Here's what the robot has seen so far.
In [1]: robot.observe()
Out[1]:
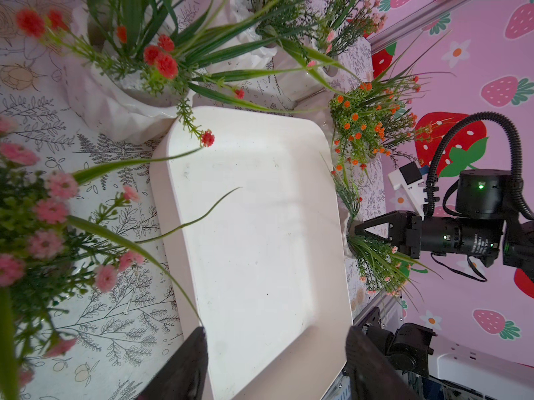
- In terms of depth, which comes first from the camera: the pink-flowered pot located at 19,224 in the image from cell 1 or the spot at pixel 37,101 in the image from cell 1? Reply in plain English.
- Should be the pink-flowered pot located at 19,224 in the image from cell 1.
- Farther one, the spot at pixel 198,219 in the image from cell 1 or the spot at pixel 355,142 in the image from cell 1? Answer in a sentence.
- The spot at pixel 355,142 in the image from cell 1, it's more distant.
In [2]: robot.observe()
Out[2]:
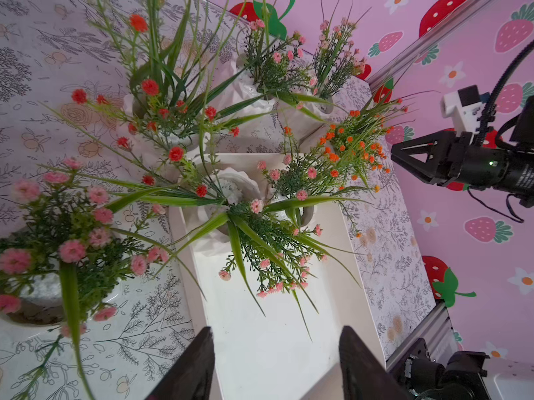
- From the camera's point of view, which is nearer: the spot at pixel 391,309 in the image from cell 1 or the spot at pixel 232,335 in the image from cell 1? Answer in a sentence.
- It looks like the spot at pixel 232,335 in the image from cell 1 is nearer.
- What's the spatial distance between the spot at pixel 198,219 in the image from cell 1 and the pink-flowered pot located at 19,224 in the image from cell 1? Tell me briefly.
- roughly 0.177 metres
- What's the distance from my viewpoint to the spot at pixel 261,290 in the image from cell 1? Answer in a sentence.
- Its depth is about 0.326 metres.
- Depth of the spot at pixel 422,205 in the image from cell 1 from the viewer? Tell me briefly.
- 0.352 metres, roughly.
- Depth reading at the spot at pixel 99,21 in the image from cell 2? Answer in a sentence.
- It's 0.313 metres away.
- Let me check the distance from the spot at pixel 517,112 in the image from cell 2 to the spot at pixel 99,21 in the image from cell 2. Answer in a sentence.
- I get 0.850 metres.
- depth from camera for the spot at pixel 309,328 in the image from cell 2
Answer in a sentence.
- I'd say 0.349 metres.
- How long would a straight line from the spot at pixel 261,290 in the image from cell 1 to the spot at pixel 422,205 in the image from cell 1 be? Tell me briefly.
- Around 0.290 metres, point to point.
